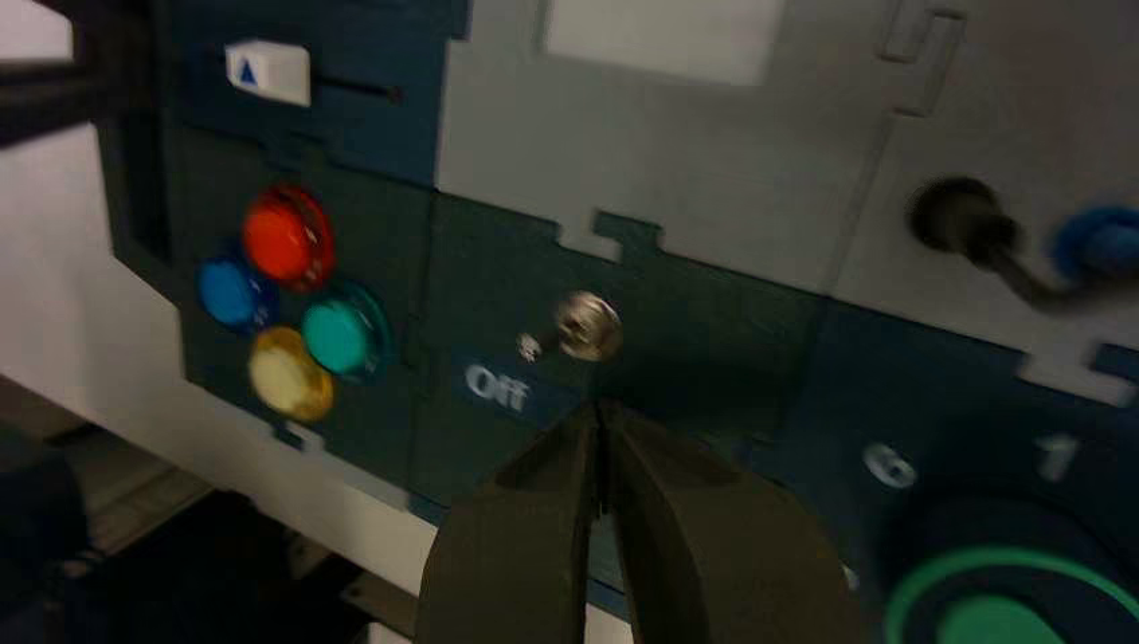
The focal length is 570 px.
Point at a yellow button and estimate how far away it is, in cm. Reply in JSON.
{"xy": [290, 381], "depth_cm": 18.5}
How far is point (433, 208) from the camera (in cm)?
15.2
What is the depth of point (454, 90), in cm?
14.0
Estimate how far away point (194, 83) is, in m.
0.17
